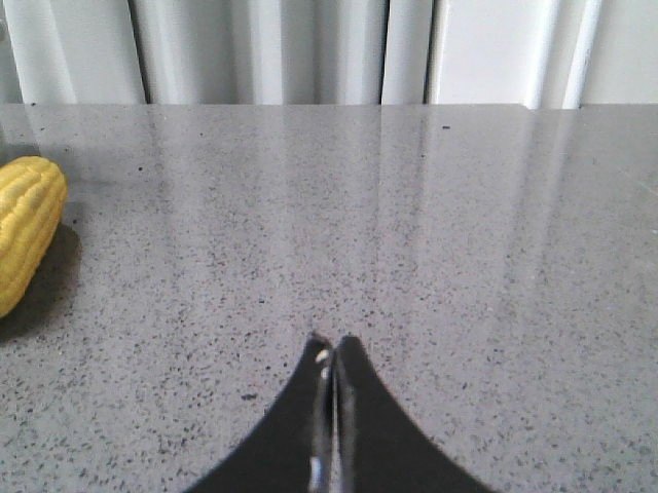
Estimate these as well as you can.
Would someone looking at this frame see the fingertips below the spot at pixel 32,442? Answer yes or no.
No.
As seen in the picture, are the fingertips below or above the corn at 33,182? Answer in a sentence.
In the picture, the fingertips are below the corn at 33,182.
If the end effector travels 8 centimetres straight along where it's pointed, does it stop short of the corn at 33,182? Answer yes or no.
Yes.
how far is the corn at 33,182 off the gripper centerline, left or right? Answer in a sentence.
Lining my fingers up with the corn at 33,182 takes a sideways move of 6.7 inches to the left.
